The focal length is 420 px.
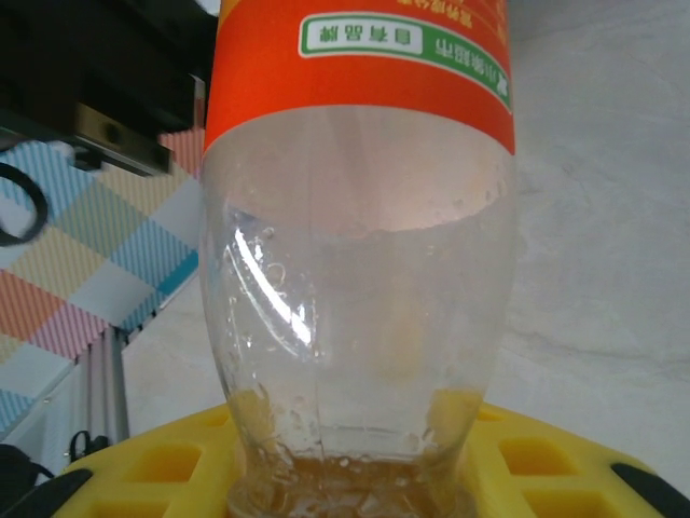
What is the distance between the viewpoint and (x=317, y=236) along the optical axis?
6.8cm

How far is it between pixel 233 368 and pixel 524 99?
0.440 metres

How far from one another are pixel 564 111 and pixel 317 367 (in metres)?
0.406

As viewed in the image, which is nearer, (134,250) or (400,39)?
(400,39)

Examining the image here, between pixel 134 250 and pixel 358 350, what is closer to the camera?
pixel 358 350

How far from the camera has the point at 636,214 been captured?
29.2cm

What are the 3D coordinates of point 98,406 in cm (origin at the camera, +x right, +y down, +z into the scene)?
(-31.5, 19.0, 54.8)

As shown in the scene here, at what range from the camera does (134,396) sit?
517 mm

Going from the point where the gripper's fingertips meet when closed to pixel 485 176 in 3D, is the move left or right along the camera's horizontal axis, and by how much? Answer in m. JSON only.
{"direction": "right", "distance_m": 0.025}

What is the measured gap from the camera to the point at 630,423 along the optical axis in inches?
9.02

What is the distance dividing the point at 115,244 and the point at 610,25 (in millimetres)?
660

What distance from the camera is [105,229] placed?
23.61 inches

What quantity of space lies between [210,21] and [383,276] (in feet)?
0.438

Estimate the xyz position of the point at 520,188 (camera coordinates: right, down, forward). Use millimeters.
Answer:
(155, -62, 362)

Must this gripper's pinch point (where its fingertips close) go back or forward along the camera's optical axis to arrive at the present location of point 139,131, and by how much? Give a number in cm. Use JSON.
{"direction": "forward", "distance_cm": 4.6}

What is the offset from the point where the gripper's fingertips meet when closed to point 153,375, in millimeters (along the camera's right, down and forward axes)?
(-230, 106, 425)

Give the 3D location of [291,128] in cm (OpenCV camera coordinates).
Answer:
(-0.8, -2.2, 7.1)

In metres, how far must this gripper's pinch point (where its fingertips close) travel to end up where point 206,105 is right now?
0.123

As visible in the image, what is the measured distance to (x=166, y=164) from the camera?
0.144m

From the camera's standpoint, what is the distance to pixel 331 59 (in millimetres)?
70

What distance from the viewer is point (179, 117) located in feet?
0.466

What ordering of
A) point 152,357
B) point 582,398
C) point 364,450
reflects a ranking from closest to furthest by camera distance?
point 364,450 → point 582,398 → point 152,357

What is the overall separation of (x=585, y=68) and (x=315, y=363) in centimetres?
45.0

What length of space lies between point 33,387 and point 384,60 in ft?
2.616

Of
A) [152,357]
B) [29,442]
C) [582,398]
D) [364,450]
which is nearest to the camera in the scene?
[364,450]

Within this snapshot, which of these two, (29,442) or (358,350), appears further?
(29,442)

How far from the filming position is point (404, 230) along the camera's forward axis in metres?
0.069
